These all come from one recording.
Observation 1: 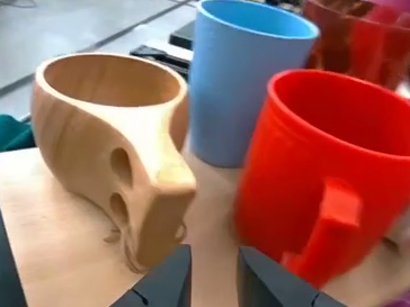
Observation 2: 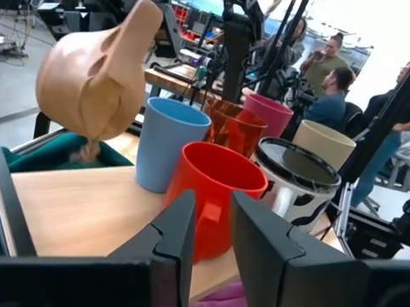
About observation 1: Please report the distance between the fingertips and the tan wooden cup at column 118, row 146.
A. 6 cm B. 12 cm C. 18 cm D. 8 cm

D.

